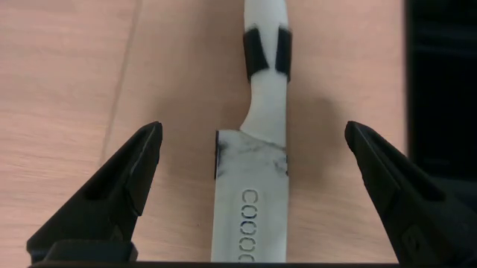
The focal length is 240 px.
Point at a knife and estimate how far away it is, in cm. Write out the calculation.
Pixel: (250, 205)
Opposite edges: (225, 130), (285, 132)
Size in pixels = √((285 − 225)² + (132 − 130)²) = 60 px
True size ≈ 3.5 cm
Depth = focal length × true size / size in pixels = 240 × 3.5 / 60 = 14.0 cm
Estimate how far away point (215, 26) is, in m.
0.173
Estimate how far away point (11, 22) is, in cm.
17.3
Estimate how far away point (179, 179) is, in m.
0.149
